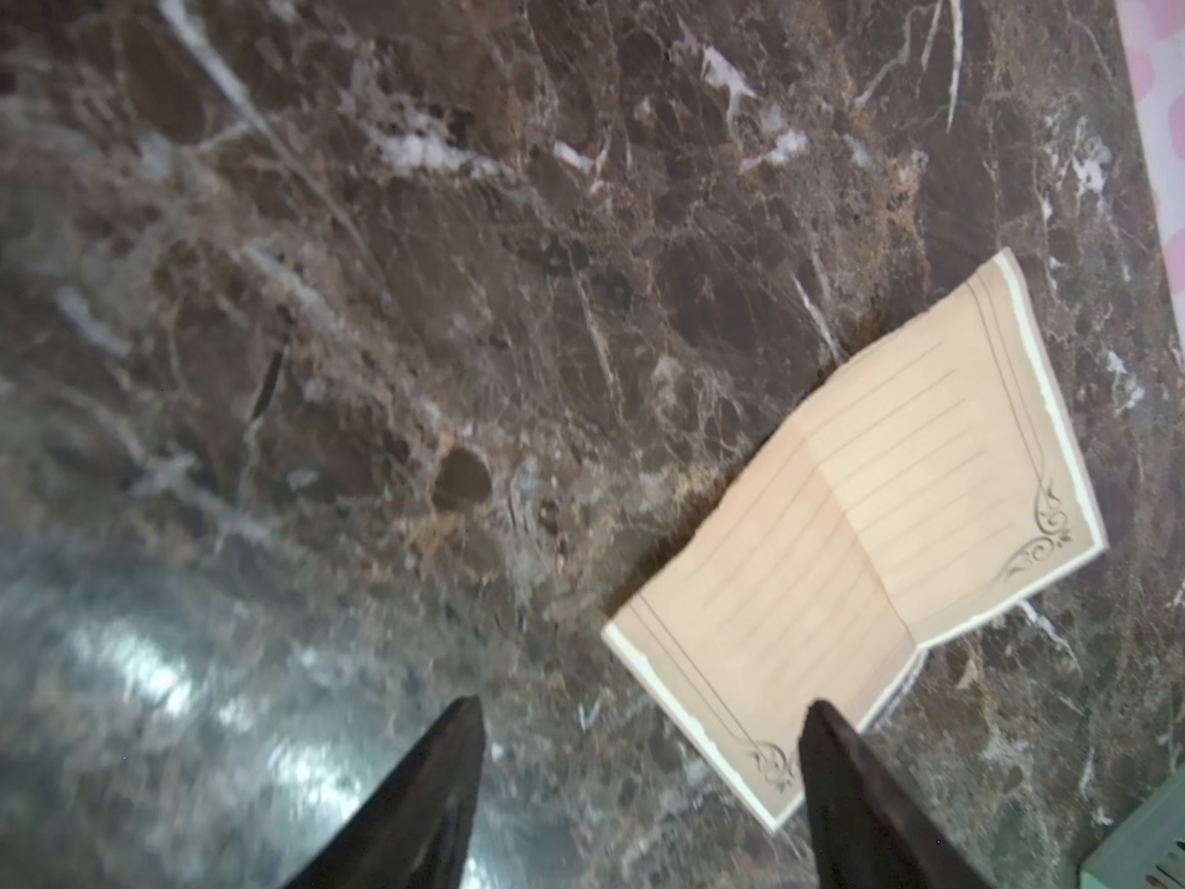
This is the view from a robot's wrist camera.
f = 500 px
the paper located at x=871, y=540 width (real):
18 cm
